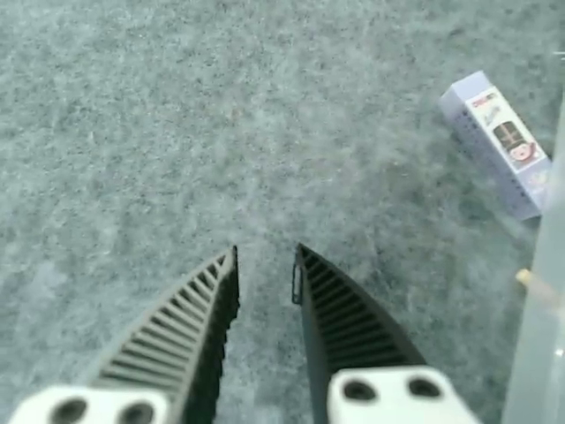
[request] Guess the length of the small box at <498, 142>. In inches, please. Leave out the unit.
[reply] 2.4
